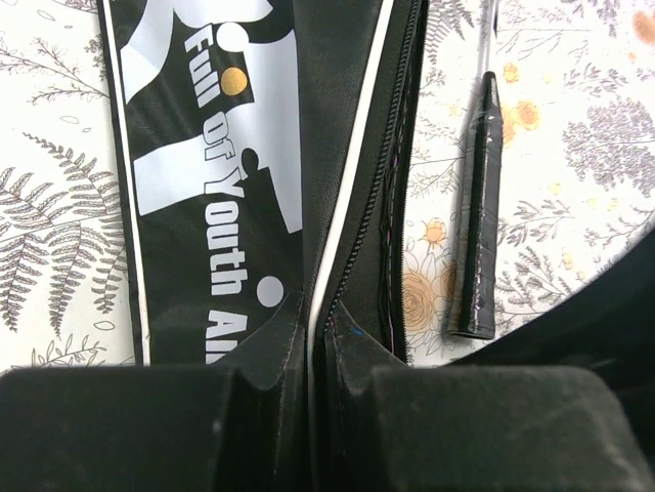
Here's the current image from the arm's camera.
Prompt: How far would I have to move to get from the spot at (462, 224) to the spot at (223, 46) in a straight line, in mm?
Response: around 195 millimeters

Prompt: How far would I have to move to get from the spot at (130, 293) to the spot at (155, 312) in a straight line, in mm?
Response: around 18 millimeters

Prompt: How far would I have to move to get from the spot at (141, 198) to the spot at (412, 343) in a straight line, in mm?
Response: around 186 millimeters

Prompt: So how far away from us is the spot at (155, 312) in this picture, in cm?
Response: around 19.9 centimeters

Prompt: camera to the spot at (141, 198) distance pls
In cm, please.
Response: around 20.9 centimeters

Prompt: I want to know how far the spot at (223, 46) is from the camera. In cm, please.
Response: around 20.7 centimeters

